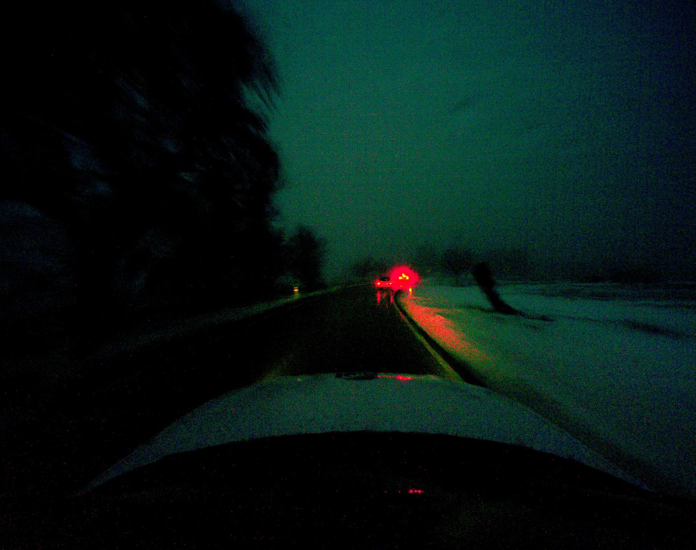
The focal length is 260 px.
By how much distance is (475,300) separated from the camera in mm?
14248

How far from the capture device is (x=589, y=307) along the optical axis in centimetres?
1063

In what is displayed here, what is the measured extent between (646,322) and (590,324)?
5.41 ft

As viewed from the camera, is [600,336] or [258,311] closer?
[600,336]

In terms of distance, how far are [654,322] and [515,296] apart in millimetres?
8720

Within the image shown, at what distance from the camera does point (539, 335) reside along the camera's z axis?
20.8ft

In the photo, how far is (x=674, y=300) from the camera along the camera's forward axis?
1247 cm

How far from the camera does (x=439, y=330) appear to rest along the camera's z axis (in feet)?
22.2

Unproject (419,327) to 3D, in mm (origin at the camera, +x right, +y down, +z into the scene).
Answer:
(1956, 1565, 7669)

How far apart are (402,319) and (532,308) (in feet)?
19.1

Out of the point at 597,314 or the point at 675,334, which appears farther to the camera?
the point at 597,314

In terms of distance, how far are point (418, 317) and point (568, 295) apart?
12.1 metres

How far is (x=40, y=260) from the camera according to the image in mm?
8679

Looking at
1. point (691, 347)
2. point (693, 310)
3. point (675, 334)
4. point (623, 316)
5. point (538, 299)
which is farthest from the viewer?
point (538, 299)

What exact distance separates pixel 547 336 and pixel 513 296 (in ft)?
36.8

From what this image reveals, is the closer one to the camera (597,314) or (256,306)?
(597,314)

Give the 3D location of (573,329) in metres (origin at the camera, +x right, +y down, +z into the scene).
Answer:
(5.86, 1.47, 6.91)

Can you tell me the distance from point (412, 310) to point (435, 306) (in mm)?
1060

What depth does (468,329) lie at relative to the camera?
648 cm

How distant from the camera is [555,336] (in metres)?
6.23

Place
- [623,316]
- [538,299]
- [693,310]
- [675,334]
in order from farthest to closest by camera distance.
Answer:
[538,299], [693,310], [623,316], [675,334]

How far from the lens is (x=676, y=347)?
206 inches

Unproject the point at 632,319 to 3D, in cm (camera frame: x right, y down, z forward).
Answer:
(875, 142, 814)
